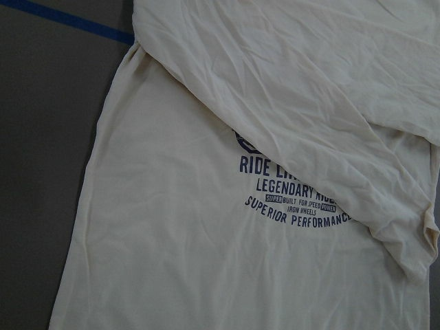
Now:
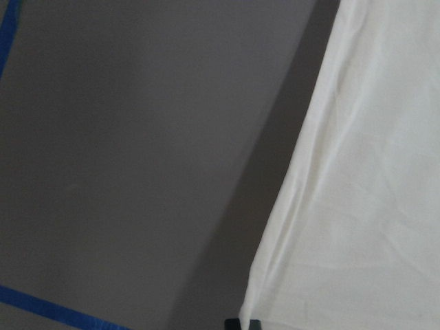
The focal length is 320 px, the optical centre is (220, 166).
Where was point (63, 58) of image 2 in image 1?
out of view
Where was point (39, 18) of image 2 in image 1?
out of view
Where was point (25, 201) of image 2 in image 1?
out of view
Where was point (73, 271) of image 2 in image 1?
out of view
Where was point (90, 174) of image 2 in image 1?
out of view
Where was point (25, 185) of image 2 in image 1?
out of view
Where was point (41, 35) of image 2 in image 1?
out of view
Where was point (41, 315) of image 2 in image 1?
out of view
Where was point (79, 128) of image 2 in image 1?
out of view
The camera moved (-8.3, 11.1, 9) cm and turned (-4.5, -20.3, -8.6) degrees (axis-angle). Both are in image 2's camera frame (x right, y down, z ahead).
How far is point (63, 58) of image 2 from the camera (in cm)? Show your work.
Same point in image 1: out of view, so can't triangulate
Depth ~ 18.9 cm
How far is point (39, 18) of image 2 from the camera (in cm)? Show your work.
Same point in image 1: out of view, so can't triangulate
Depth ~ 18.8 cm
